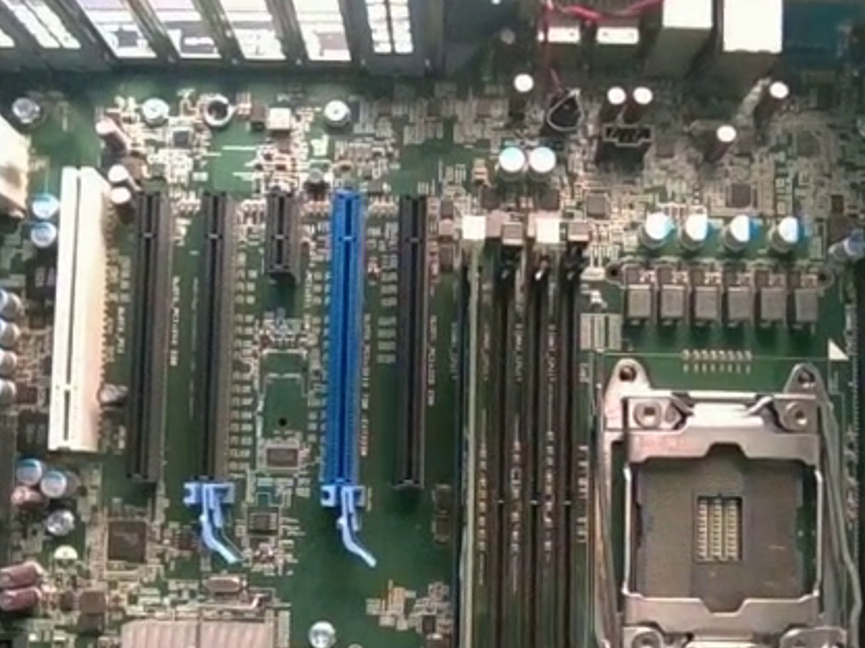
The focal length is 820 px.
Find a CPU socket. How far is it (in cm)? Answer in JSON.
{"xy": [712, 549], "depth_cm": 25.3}
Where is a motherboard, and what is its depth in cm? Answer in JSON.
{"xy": [516, 403], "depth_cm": 25.6}
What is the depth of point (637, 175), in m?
0.262
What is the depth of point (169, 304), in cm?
25.9
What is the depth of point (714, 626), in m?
0.247
